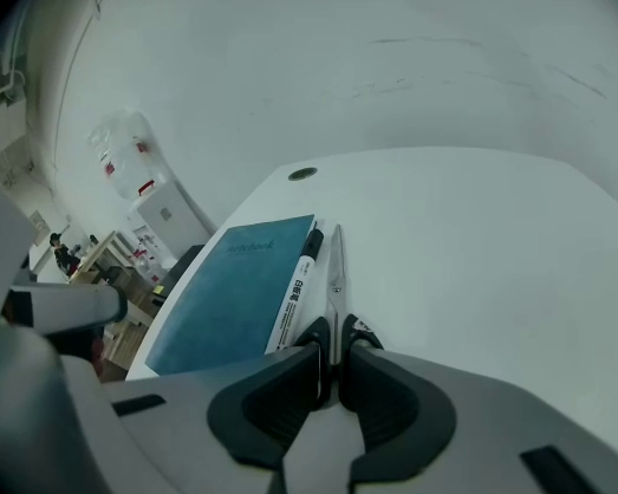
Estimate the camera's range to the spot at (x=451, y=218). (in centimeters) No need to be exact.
Relative to the camera, the spot at (x=451, y=218) sits at a depth of 16 cm.
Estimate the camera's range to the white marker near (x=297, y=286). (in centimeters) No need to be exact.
Relative to the camera, the white marker near (x=297, y=286) sits at a depth of 15 cm.
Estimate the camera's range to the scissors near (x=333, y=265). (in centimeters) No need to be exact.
Relative to the camera, the scissors near (x=333, y=265) sits at a depth of 17 cm.
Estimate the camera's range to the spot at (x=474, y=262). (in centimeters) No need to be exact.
Relative to the camera, the spot at (x=474, y=262) sits at a depth of 12 cm.
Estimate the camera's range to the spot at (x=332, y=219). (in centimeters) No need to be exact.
Relative to the camera, the spot at (x=332, y=219) sits at a depth of 23 cm.
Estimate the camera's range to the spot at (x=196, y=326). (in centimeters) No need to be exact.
Relative to the camera, the spot at (x=196, y=326) sits at a depth of 15 cm.
